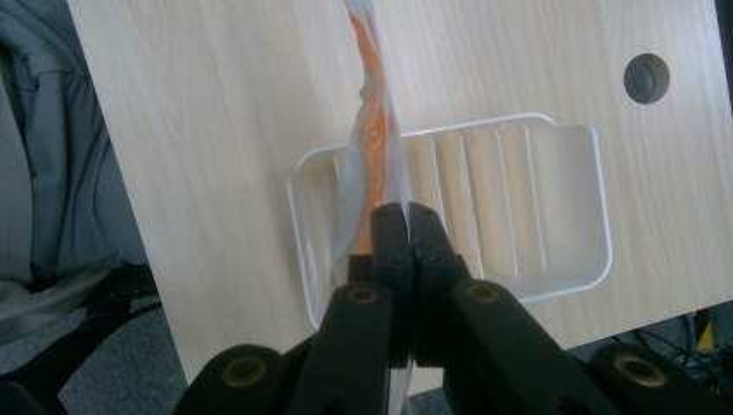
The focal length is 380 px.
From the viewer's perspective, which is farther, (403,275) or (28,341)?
(28,341)

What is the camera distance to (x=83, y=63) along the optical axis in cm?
38.0

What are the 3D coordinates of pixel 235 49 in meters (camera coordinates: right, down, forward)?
(-0.118, -0.143, 0.340)

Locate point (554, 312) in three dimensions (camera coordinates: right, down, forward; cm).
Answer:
(19.2, 10.7, 38.1)

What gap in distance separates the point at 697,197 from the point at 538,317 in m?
0.208

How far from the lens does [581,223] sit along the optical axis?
1.000ft

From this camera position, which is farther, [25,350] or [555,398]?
[25,350]

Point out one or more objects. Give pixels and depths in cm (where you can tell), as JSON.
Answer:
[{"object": "pouch", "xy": [372, 130]}, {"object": "tray", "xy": [554, 173], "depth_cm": 32.3}]

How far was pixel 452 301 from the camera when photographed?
2.78 inches

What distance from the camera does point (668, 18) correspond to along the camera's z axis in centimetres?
37.0

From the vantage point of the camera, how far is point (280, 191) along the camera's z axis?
351 millimetres

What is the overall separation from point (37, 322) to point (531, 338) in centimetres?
57.5

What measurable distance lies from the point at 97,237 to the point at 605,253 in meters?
0.496

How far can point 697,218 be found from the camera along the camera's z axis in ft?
1.272

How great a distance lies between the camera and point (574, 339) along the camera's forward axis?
0.384m

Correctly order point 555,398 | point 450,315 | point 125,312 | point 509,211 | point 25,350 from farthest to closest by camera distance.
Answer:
point 25,350, point 125,312, point 509,211, point 450,315, point 555,398

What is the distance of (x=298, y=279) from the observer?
1.172 feet

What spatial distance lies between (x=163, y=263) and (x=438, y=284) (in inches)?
13.32
